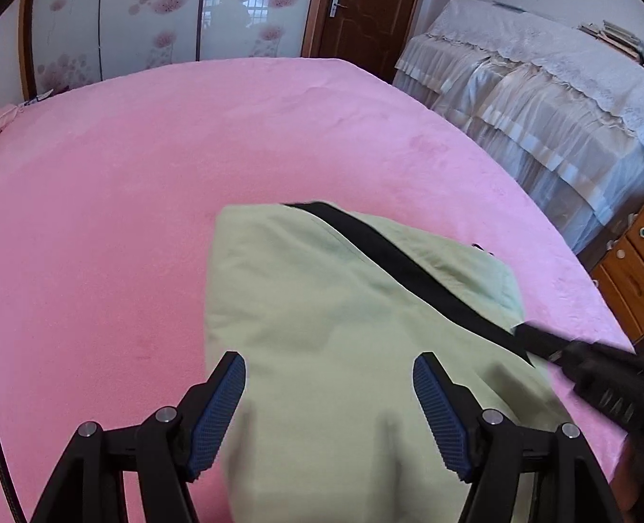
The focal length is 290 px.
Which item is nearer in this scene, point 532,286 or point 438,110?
point 532,286

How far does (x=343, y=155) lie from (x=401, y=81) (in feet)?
4.998

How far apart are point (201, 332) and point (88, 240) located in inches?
7.61

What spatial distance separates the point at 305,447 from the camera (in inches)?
5.03

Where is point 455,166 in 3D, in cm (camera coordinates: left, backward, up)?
(-24.9, -48.9, 18.2)

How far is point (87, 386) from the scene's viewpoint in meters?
0.157

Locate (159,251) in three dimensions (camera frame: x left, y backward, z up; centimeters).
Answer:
(16.0, -25.8, 1.2)

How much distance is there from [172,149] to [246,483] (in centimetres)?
45.8

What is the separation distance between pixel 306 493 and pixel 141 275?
22.7 centimetres

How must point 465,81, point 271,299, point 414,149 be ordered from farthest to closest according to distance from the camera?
point 465,81 → point 414,149 → point 271,299

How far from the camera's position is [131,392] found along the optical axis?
0.165m

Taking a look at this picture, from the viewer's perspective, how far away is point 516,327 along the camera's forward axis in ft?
0.506

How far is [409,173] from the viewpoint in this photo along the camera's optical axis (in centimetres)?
43.4

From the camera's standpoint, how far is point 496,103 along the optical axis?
907 mm

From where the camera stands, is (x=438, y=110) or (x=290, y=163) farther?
(x=438, y=110)

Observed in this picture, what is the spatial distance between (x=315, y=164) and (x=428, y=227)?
18.2 cm

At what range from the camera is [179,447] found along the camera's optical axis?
0.059m

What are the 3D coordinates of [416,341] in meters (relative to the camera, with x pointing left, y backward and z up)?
(-0.064, -0.187, -0.054)

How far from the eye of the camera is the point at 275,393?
0.145 m

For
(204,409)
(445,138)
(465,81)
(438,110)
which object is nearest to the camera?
(204,409)

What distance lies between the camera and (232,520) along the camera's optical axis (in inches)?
4.75

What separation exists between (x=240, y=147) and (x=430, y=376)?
0.424 meters

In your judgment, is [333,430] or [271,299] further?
[271,299]
